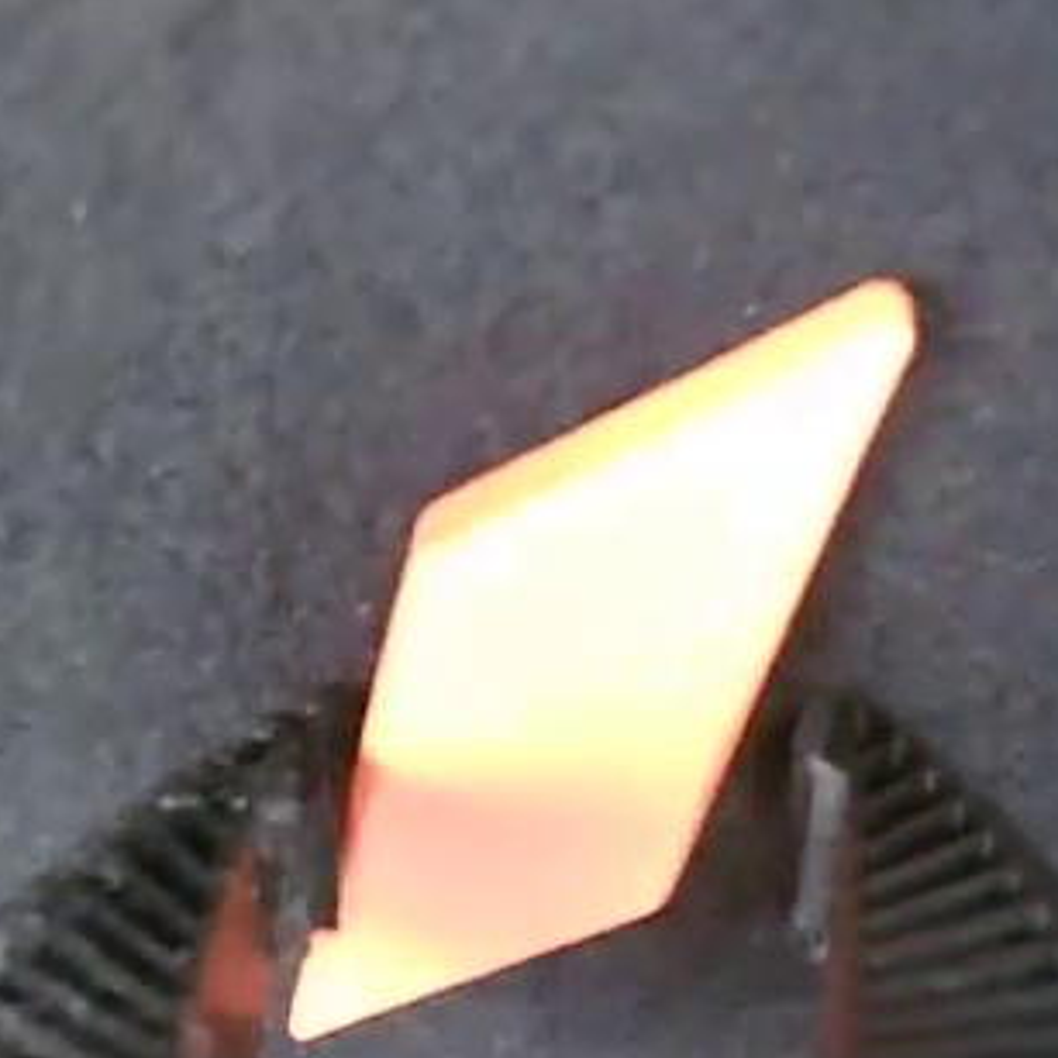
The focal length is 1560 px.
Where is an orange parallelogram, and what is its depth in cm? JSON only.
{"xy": [597, 663], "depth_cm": 11.0}
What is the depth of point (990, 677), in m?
0.114
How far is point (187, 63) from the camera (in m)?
0.096
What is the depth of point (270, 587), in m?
0.115
